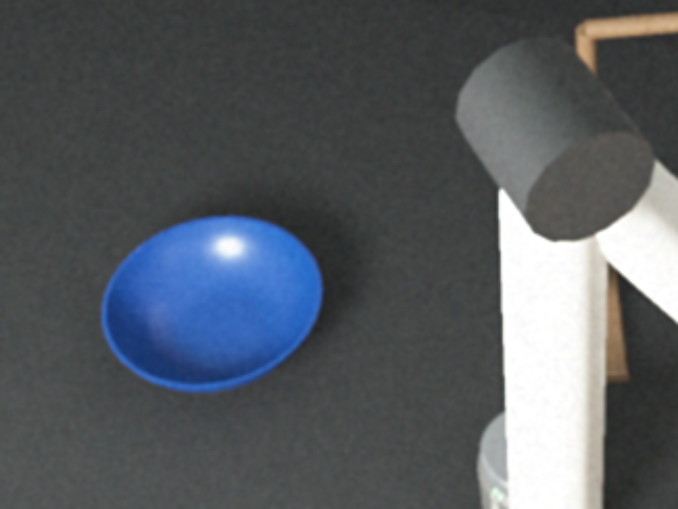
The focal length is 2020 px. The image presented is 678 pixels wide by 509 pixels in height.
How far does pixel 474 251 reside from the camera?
1.57 metres

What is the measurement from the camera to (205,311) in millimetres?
1556

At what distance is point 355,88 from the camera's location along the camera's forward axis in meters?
1.71

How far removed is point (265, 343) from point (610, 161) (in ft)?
2.28

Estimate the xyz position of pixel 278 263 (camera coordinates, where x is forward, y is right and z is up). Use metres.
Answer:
(1.556, -0.047, -0.007)

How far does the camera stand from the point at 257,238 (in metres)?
1.56

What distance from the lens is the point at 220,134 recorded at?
1689 mm

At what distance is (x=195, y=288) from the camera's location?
5.151ft

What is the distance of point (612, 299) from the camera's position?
1.50 metres

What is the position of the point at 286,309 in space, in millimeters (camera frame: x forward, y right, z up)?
(1540, -40, -42)

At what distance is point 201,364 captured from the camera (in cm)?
152.2

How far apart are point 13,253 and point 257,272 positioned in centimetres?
21.0

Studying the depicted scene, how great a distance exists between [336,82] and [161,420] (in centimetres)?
36.9
